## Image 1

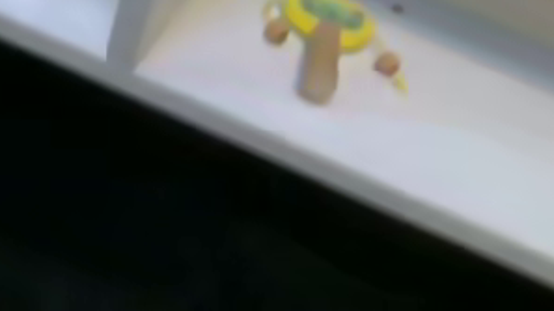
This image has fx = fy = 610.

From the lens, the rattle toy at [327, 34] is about 31.7 cm away.
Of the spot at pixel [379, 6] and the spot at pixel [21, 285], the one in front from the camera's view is the spot at pixel [21, 285].
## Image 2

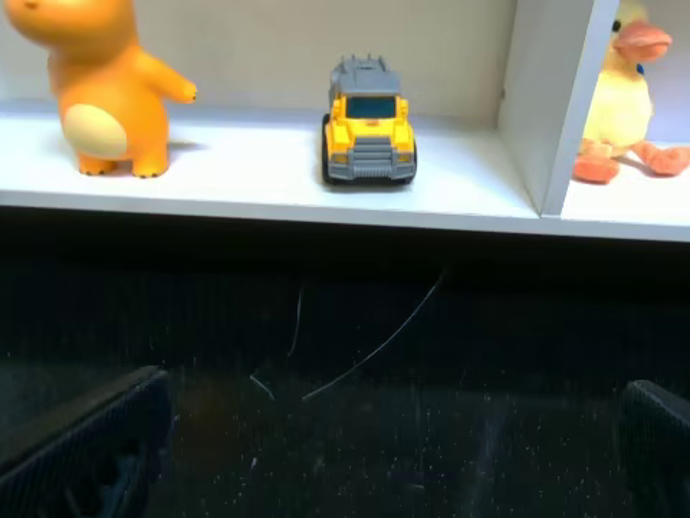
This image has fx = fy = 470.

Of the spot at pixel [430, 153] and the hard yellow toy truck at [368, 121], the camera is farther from the spot at pixel [430, 153].
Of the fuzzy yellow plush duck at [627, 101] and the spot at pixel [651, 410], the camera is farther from the fuzzy yellow plush duck at [627, 101].
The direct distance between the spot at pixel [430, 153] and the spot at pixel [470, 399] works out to 19.4 cm.
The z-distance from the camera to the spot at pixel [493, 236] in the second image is 42.9 cm.
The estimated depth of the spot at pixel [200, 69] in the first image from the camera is 27.1 cm.
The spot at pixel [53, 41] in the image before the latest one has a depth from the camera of 24.9 cm.
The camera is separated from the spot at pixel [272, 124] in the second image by 42.6 cm.
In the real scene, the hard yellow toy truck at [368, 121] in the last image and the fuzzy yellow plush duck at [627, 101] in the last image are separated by 18.8 cm, point to point.
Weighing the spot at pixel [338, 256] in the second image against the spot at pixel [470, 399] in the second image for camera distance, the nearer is the spot at pixel [470, 399] in the second image.
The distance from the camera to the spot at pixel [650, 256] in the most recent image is 39.9 cm.
